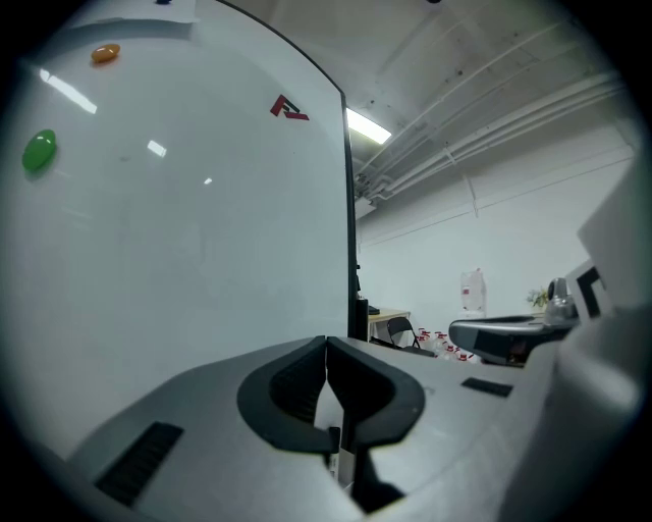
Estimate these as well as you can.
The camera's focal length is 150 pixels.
In terms of distance to the camera, between the point at (430,214) and the point at (418,352) the larger belongs to the point at (430,214).
The camera depth at the point at (424,346) is 5.6 ft.
From the lens, the point at (425,185) is about 7.6 ft away.
In camera coordinates, the point at (373,301) has a depth of 10.9 ft.
Measured from the camera, the point at (430,297) is 6.9 ft away.
